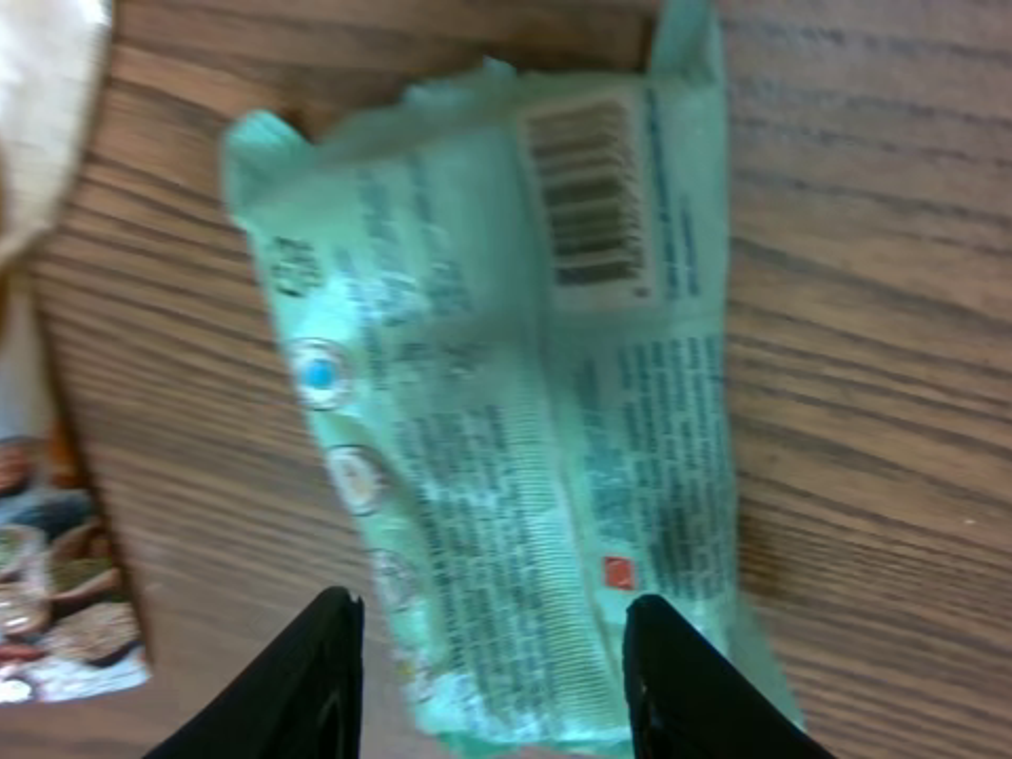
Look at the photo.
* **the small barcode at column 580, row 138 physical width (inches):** 0.5
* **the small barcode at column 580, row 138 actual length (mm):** 25
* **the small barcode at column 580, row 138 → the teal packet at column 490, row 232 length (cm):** 1.8
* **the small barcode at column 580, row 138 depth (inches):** 3.7
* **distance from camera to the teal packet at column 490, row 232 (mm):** 99
